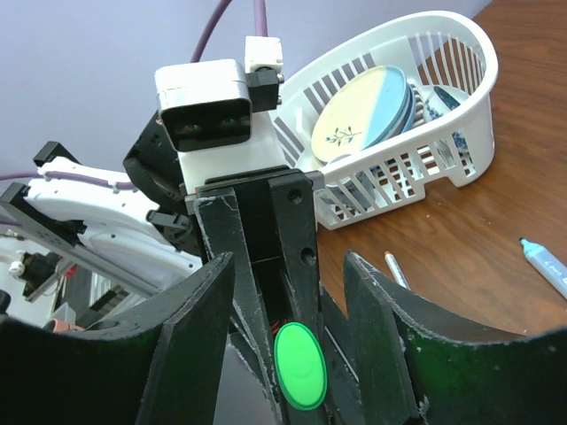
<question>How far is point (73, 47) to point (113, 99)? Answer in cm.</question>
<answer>9.1 cm.</answer>
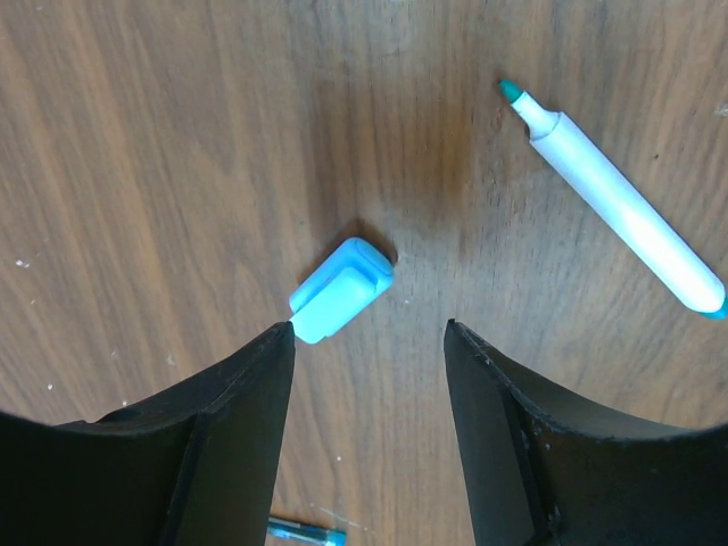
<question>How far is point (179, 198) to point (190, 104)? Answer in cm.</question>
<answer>3.8 cm.</answer>
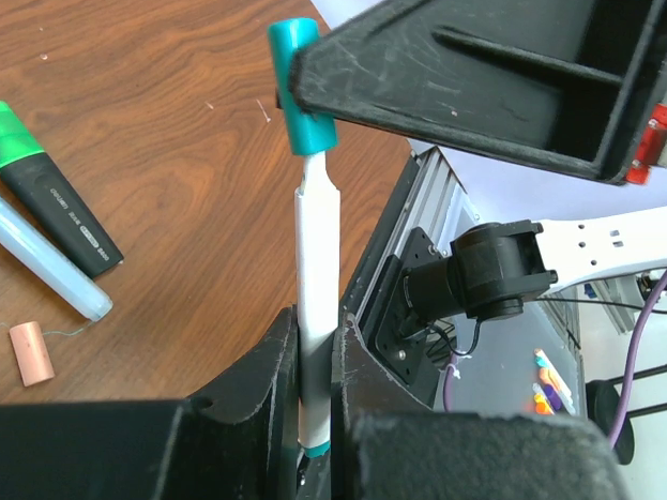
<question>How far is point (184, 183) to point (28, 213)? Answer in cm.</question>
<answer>10.4 cm.</answer>
